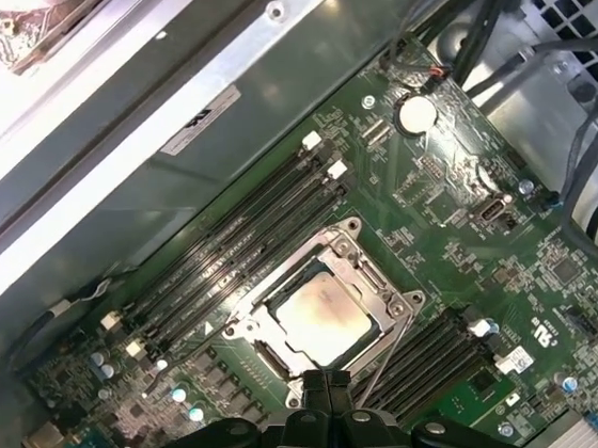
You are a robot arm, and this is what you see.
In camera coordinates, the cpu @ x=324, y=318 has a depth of 23.5 cm.
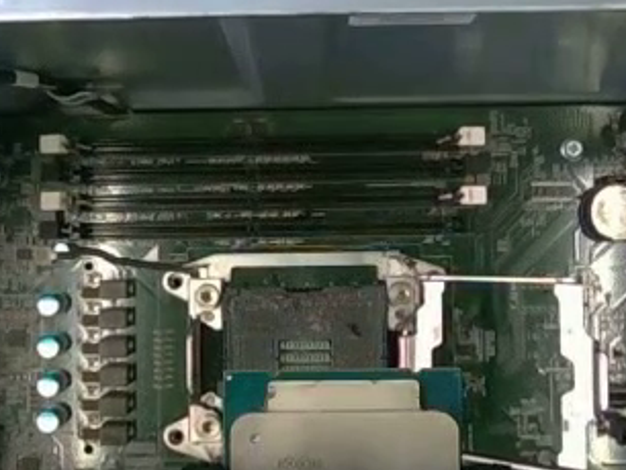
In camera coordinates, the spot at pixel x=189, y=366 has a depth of 28.9 cm.
